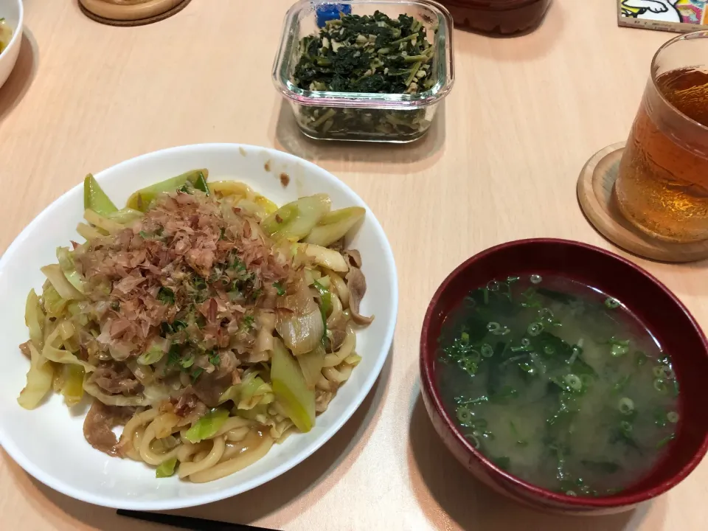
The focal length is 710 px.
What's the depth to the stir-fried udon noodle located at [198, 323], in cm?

37.6 cm.

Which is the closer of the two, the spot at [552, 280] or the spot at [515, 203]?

The spot at [552, 280].

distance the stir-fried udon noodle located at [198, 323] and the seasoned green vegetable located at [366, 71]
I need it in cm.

24.6 cm.

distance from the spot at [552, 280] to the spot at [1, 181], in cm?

39.5 cm.

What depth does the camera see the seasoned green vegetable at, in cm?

52.3 cm.

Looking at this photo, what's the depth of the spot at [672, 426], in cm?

34.7 cm.

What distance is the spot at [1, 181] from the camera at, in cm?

51.8 cm.

